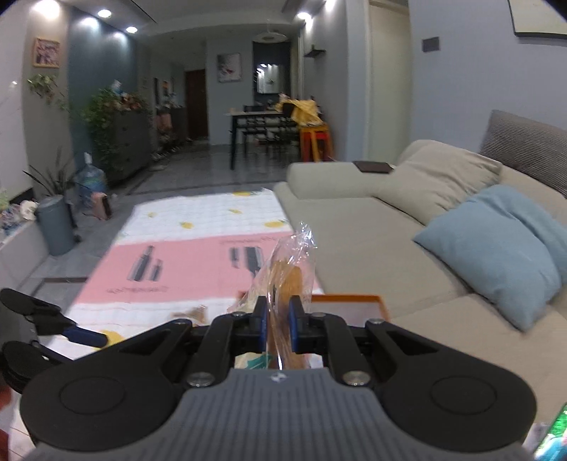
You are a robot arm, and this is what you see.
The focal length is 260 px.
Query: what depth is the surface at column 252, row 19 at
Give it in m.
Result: Somewhere near 3.22 meters.
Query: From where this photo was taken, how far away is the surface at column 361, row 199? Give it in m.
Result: Depth: 1.07 meters.
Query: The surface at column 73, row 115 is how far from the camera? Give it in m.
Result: It's 1.89 meters away.
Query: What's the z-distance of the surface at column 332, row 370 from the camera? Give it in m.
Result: The depth is 0.06 meters.
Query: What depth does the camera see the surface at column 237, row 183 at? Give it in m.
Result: 2.84 meters.
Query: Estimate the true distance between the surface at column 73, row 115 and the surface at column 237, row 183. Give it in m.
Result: Straight line: 2.04 meters.
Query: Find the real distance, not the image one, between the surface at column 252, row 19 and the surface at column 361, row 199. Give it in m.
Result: ~4.12 meters
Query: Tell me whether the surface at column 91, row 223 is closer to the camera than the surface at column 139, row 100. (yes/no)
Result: yes
